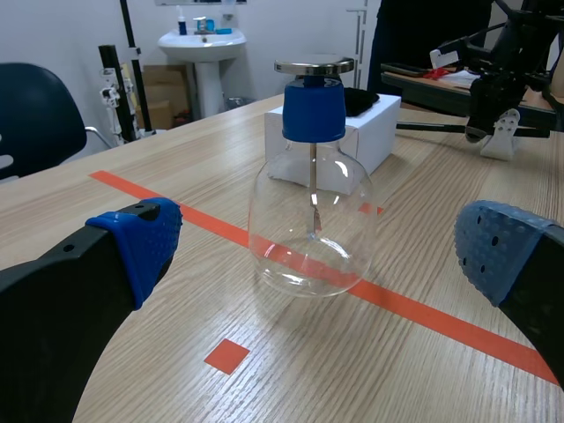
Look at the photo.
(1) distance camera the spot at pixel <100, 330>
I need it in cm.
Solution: Close to 8 centimetres.
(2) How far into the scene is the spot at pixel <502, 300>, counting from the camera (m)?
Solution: 0.09 metres from the camera.
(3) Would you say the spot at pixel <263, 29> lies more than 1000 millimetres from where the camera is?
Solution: yes
